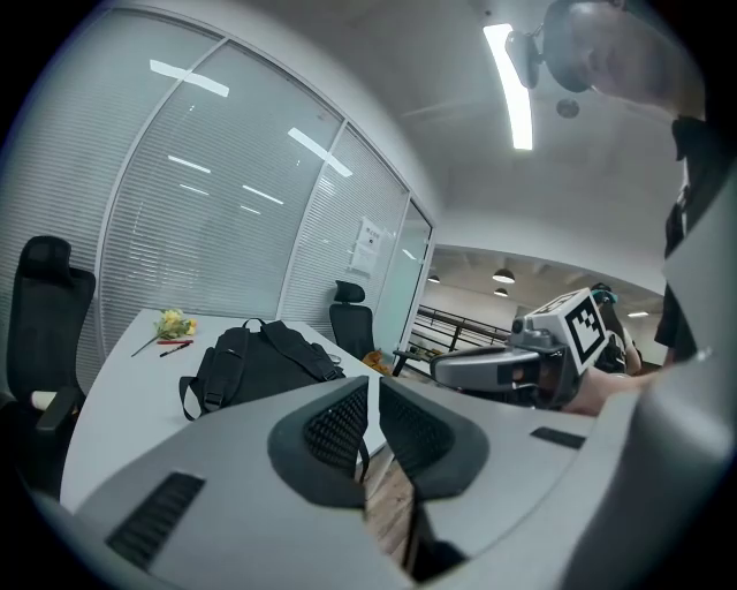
The depth offset of point (457, 171) relative to the black backpack at pixel (249, 362) is 7.1ft.
Point (389, 231) has a depth from the camera of 5.6ft.
The image puts point (312, 350) at a depth of 1.5ft.
Comparing how far point (427, 259) and point (213, 301) are from the camera, the farther is point (427, 259).
Between point (477, 231) and point (379, 207), the one that lies farther from the camera is point (477, 231).
A straight line from the black backpack at pixel (249, 362) to point (457, 171) would be 12.1ft long.
The vector from point (379, 207) to point (427, 259) has a length of 4.2ft.
